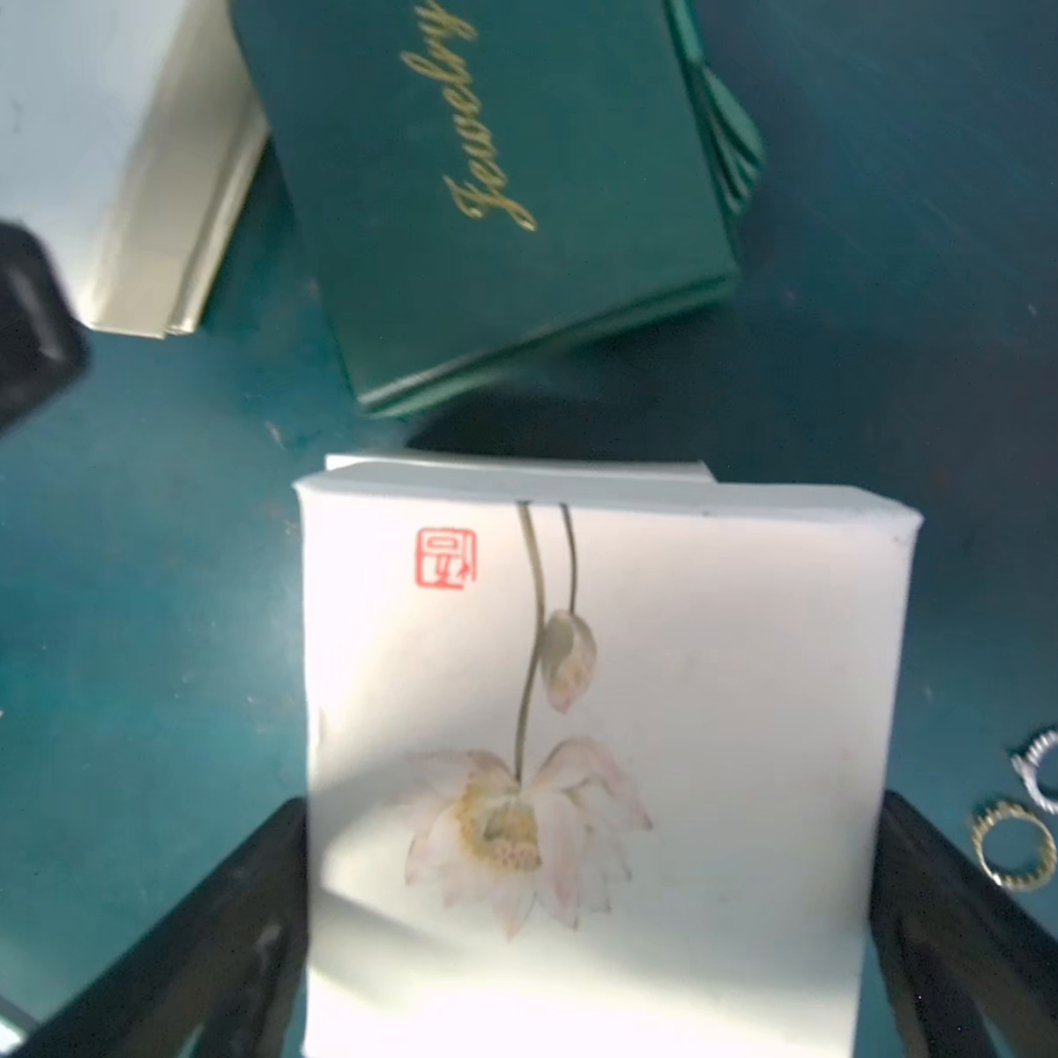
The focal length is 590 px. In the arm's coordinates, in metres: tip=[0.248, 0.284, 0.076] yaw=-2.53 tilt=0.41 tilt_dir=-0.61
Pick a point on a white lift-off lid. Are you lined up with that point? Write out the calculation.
White lift-off lid: at (600, 659)
Where the gripper would land: (604, 856)
Error right in the picture ≈ 0.001 m
Error up in the picture ≈ 0.034 m
Picture right, in the arm's axes = (cos(yaw), sin(yaw)) = (cos(-2.53), sin(-2.53)) = (-0.819, -0.574)
Picture up, in the arm's axes = (-sin(yaw), cos(yaw)) = (0.574, -0.819)
Move = error right × picture right + error up × picture up = 0.001 × (-0.819, -0.574) + 0.034 × (0.574, -0.819) = (0.019, -0.028) m
New position = tip + move = (0.248, 0.284) + (0.019, -0.028) = (0.267, 0.256) m
Length of the move = √(0.019² + (-0.028)²) = 0.034 m
Lined up (within 0.02 m)? 0.034 ≥ 0.02, so no
